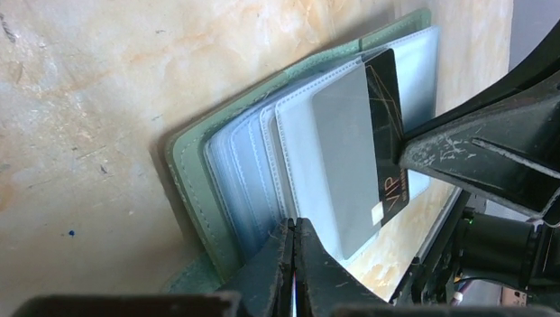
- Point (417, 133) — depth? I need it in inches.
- Around 7.5 inches.
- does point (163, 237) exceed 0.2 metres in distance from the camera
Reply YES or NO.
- NO.
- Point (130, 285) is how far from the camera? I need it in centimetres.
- Roughly 10.9 centimetres from the viewpoint.
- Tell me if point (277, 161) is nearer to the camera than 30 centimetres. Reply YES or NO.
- YES.
